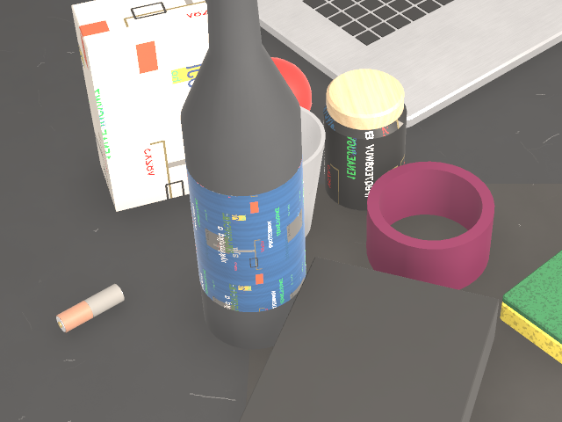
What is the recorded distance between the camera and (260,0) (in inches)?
46.28

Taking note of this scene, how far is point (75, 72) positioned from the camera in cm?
112.5

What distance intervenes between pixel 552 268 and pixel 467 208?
0.087 metres

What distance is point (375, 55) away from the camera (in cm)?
110.7

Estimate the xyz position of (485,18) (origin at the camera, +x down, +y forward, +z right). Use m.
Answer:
(-0.177, 1.141, 0.188)

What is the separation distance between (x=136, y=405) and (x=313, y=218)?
8.56 inches

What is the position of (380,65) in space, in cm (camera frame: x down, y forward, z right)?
(-12.8, 109.7, 8.8)

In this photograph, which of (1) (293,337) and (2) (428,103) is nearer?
(1) (293,337)

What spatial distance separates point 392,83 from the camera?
935 millimetres

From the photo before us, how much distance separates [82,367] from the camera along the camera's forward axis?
0.879m

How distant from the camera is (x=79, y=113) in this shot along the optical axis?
108.2 cm

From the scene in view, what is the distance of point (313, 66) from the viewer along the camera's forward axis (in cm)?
111.9

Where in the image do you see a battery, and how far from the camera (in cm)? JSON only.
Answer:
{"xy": [90, 308], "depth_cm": 90.2}

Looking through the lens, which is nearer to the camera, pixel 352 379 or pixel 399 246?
pixel 352 379

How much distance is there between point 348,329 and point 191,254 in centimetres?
17.0

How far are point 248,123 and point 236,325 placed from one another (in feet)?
0.589

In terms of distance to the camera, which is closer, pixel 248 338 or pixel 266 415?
pixel 266 415

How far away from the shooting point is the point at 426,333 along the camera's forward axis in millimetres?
833
